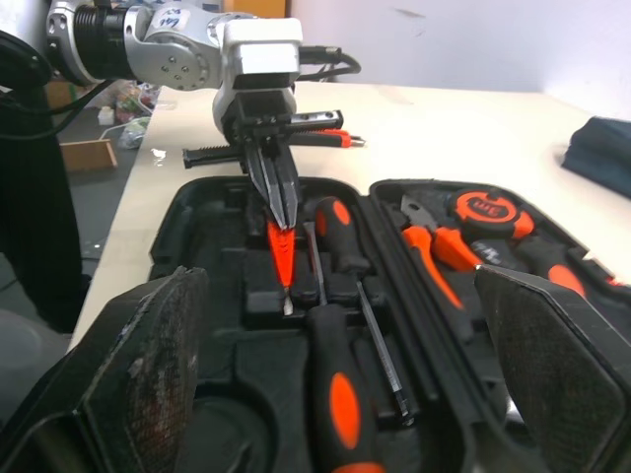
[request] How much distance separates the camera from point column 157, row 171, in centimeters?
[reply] 36 cm
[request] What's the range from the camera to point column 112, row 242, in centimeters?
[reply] 27 cm
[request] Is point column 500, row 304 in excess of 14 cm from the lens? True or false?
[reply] False
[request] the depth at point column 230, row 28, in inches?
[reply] 9 in
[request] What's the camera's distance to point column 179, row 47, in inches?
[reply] 12 in
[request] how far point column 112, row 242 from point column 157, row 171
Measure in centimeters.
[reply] 11 cm
